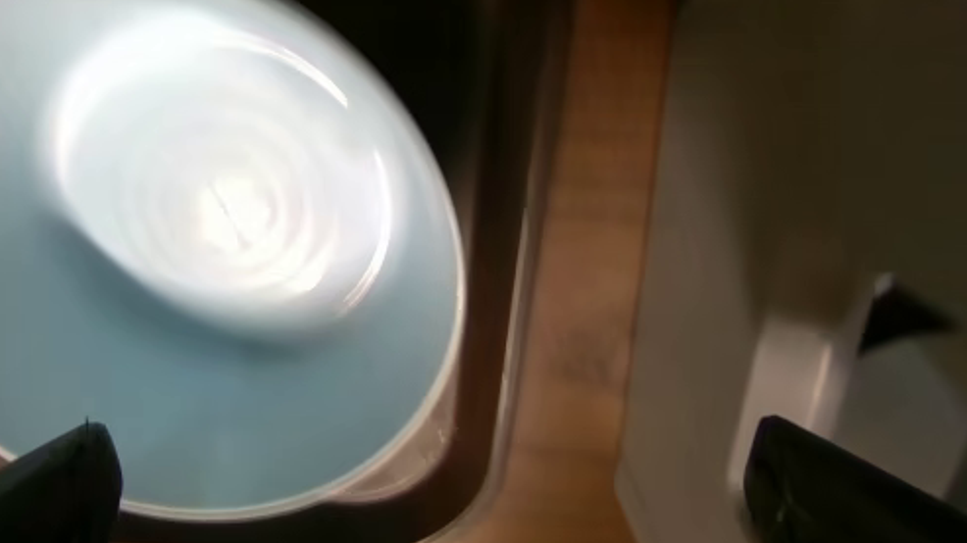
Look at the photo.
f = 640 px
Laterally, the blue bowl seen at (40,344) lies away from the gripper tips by 92 mm left.
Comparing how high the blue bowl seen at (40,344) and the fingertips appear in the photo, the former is higher.
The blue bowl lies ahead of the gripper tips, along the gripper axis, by 56 mm.
